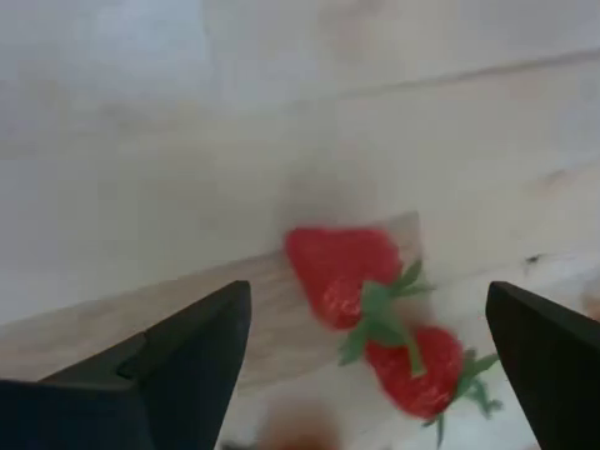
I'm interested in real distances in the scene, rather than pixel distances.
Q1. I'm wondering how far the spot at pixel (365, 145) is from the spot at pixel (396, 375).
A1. Taking depth into account, the spot at pixel (396, 375) and the spot at pixel (365, 145) are 76 mm apart.

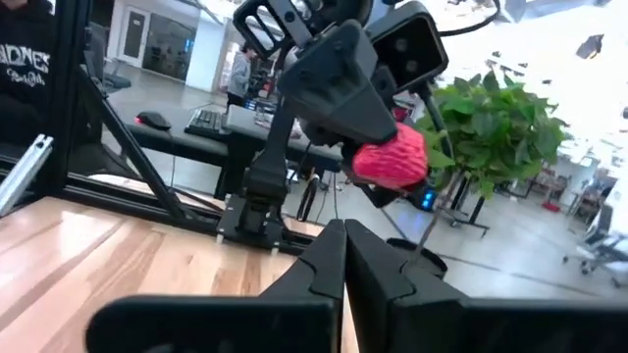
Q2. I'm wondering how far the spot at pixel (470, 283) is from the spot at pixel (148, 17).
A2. Taking depth into account, the spot at pixel (148, 17) and the spot at pixel (470, 283) are 5173 mm apart.

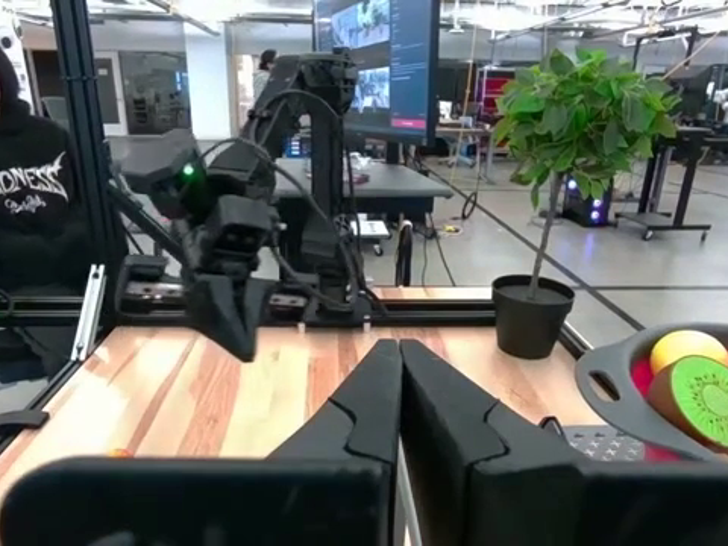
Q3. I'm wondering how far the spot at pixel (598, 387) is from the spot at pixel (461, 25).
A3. Taking depth into account, the spot at pixel (461, 25) and the spot at pixel (598, 387) are 5179 mm apart.

